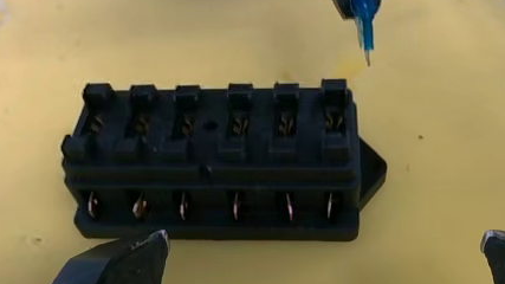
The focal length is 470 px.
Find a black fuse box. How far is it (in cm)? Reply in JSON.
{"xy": [239, 162], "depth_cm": 14.0}
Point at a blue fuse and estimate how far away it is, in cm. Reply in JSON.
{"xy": [363, 4], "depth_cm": 12.6}
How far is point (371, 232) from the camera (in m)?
0.154
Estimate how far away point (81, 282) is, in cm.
7.0
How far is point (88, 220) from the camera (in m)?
0.155
